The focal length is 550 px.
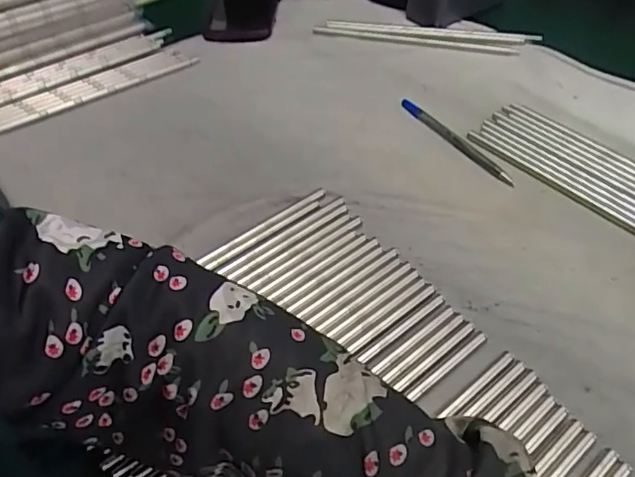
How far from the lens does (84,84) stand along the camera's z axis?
21.64 inches

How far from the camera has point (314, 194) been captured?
0.43 metres

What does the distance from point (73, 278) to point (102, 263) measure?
1.5 centimetres

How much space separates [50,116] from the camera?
0.51m

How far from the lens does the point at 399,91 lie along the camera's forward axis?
1.764ft

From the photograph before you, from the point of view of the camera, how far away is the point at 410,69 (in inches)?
22.91

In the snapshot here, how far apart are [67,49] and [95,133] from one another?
165mm

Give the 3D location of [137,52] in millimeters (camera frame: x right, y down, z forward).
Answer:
(-201, -207, 603)

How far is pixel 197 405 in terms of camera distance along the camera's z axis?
214 millimetres

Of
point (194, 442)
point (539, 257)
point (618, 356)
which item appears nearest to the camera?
point (194, 442)

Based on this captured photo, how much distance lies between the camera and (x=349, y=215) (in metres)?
0.42

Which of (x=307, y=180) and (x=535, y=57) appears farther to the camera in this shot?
(x=535, y=57)

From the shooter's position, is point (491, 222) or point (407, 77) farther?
point (407, 77)

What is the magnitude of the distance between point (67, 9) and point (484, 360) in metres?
0.53

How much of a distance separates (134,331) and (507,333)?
240 mm

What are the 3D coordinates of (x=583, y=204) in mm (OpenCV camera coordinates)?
(206, -27, 431)

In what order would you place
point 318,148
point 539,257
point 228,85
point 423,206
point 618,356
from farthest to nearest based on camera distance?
point 228,85 → point 318,148 → point 423,206 → point 539,257 → point 618,356

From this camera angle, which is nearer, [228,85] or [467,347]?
[467,347]

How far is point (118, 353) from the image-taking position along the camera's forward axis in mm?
218

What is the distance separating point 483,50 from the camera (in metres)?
0.59

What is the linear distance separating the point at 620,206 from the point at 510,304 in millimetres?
135

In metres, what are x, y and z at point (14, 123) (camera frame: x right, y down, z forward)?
(-0.283, -0.108, 0.503)

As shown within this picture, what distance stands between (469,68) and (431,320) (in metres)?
0.32
